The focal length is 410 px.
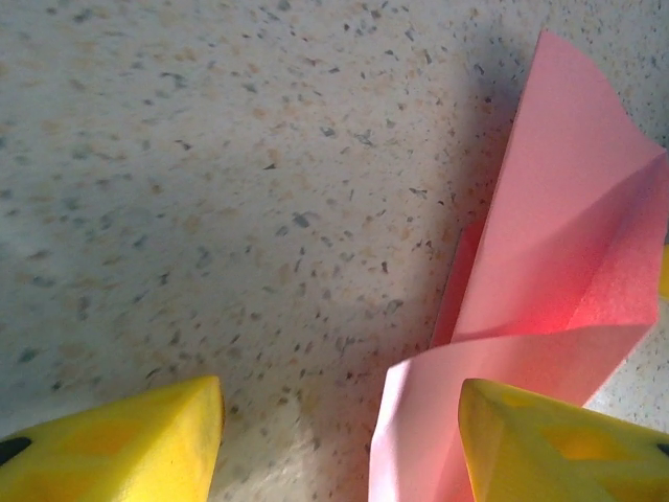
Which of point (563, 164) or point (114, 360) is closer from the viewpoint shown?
point (114, 360)

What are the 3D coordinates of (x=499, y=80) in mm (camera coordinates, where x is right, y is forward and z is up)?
(58, 143, 60)

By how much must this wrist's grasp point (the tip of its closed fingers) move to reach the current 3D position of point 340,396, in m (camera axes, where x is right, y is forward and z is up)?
(0.000, 0.021, -0.007)

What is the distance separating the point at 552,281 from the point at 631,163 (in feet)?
0.194

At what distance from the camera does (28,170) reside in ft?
0.275

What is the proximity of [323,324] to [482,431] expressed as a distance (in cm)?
4.8

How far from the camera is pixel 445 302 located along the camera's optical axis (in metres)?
0.131

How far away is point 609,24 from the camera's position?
0.171 metres

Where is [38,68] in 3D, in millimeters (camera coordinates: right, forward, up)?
(-62, 85, 38)

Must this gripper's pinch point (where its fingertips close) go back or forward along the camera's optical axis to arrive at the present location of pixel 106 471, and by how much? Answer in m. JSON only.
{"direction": "back", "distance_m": 0.036}

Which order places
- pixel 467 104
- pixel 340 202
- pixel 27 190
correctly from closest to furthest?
pixel 27 190, pixel 340 202, pixel 467 104

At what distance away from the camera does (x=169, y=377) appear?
95 millimetres

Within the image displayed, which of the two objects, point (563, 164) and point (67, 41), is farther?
point (563, 164)

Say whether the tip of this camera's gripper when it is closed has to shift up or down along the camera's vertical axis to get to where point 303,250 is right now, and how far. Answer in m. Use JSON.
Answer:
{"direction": "up", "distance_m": 0.034}

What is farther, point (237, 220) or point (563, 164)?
point (563, 164)

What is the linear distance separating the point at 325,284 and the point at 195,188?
42 mm

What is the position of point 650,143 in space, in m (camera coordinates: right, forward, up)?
(0.123, 0.156, 0.041)

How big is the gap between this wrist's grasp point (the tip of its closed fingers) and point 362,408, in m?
0.028

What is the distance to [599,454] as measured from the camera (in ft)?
0.219

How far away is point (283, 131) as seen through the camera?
0.355 feet

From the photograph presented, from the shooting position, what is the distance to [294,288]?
10.9 cm

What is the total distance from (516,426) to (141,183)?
3.58 inches

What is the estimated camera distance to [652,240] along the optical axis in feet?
0.498

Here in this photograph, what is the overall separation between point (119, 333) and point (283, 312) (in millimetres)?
39

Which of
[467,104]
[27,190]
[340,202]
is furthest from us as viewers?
[467,104]

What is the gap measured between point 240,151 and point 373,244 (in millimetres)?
45

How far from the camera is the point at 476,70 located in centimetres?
13.8
